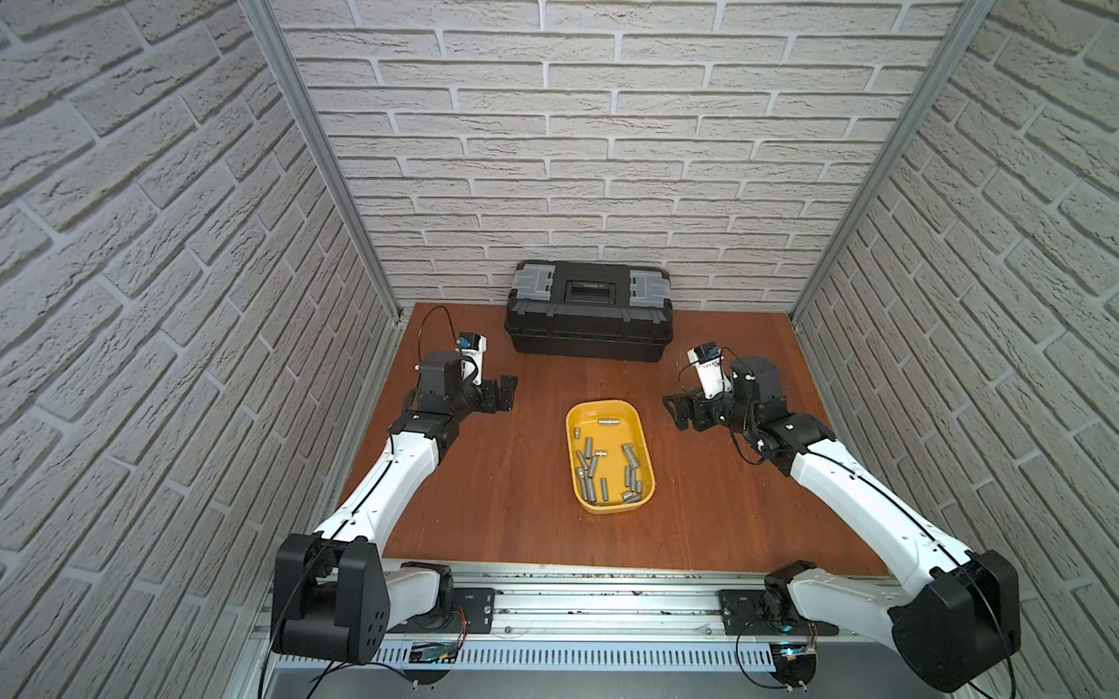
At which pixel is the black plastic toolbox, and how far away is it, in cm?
(562, 309), 100.6 cm
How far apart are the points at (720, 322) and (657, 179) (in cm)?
46.3
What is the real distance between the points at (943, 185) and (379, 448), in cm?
125.3
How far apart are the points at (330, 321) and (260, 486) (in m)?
0.37
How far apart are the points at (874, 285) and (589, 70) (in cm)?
76.9
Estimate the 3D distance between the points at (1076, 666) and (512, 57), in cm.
126.7
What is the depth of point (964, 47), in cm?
73.3
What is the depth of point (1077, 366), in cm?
56.1
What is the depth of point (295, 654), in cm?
41.6
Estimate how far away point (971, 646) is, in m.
0.40
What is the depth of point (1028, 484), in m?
0.63
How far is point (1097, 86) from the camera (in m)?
0.54
